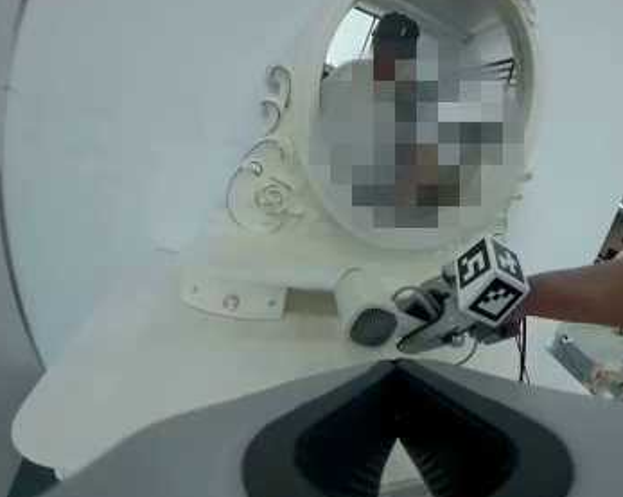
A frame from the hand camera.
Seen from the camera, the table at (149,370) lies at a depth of 0.342 m.
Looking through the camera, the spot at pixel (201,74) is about 0.454 m away.
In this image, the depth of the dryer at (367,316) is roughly 0.320 m.
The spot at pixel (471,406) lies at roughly 0.062 m from the camera.
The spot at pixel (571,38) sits 0.373 m from the camera.
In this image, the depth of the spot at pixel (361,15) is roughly 0.415 m.
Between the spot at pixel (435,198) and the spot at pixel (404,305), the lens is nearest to the spot at pixel (404,305).
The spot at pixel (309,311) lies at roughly 0.550 m from the camera.
